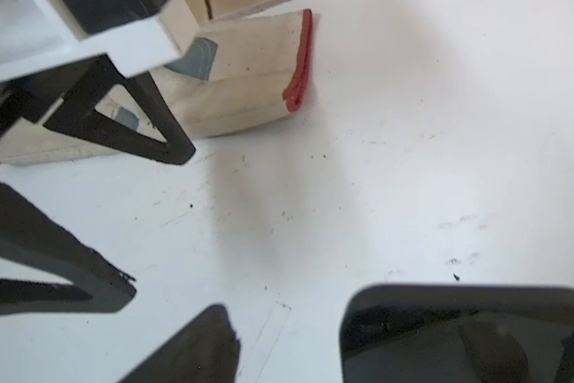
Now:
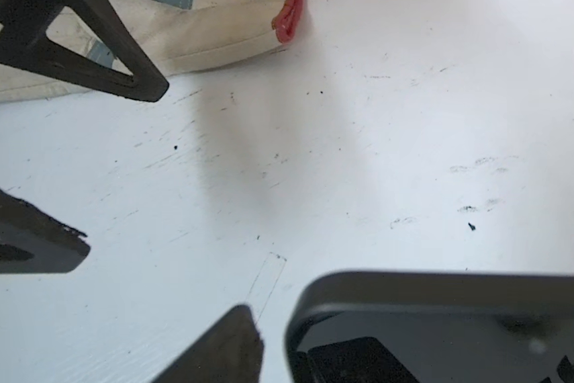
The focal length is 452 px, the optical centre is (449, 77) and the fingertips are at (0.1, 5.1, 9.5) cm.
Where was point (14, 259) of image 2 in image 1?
[76, 299]
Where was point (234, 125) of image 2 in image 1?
[245, 186]
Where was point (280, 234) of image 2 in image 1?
[286, 285]
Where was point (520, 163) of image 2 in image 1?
[499, 220]
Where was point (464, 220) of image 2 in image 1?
[449, 271]
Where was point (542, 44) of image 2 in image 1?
[518, 114]
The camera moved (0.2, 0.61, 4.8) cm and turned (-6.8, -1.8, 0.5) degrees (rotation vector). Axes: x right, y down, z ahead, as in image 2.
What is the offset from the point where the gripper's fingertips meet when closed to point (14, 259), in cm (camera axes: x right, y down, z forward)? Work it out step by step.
Match in image 1: (76, 299)
Lens distortion: small
Without the rotation = (76, 299) rotated by (6.8, 1.8, -0.5) degrees = (118, 234)
Disparity in x = 118 − 14 = 104 px
Pixels from centre = 118 − 449 = -331 px
Depth = (focal length × move right − pixels from centre × move ahead) ÷ disparity = (452 × 0.2 − (-331) × 4.8) ÷ 104 = (90.4 − (-1588.8)) ÷ 104 = 1679.2 ÷ 104 = 16.1 cm
Right of the camera ≈ -15.6 cm
Down from the camera ≈ 6.1 cm
Offset = (right, down, depth) − fingertips = (-15.6, 6.1, 16.1) − (0.1, 5.1, 9.5) = (-15.7, 1.0, 6.6) cm
Is that point where the fingertips would close? no
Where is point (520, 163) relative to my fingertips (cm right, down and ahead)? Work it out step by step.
Match in image 1: (499, 220)
Lens distortion: small
Without the rotation = (499, 220) rotated by (6.8, 1.8, -0.5) degrees = (513, 163)
Disparity in x = 513 − 520 = -7 px, too small to triangulate
Estimated depth ≈ 27.6 cm
Right of the camera ≈ 4.3 cm
Down from the camera ≈ 4.9 cm
Offset = (right, down, depth) − fingertips = (4.3, 4.9, 27.6) − (0.1, 5.1, 9.5) = (4.2, -0.2, 18.1) cm
Is that point where the fingertips would close? no
